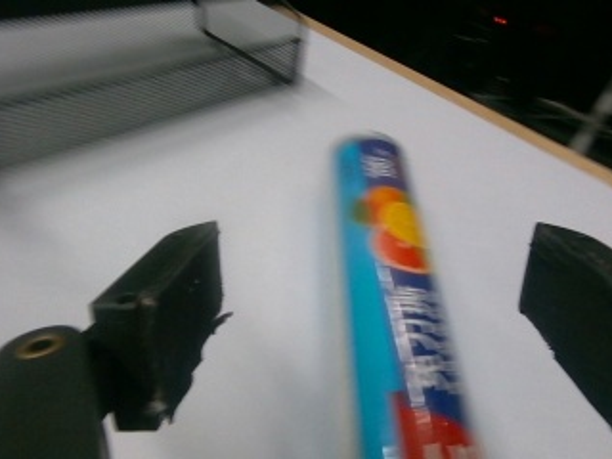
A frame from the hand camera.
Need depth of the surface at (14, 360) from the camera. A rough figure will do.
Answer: 60 millimetres
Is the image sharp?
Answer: No, the image is blurry.
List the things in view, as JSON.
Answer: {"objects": ["blue package with fruit pictures", "black mesh basket", "white table", "black gripper fingers"]}
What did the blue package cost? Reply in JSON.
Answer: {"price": null, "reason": "can't tell from the photo"}
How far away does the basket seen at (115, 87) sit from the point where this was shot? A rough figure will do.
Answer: 307 millimetres
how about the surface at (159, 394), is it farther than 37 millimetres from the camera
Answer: yes
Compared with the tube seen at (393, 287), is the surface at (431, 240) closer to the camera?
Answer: no
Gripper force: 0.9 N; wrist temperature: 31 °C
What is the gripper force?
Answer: 0.9 N
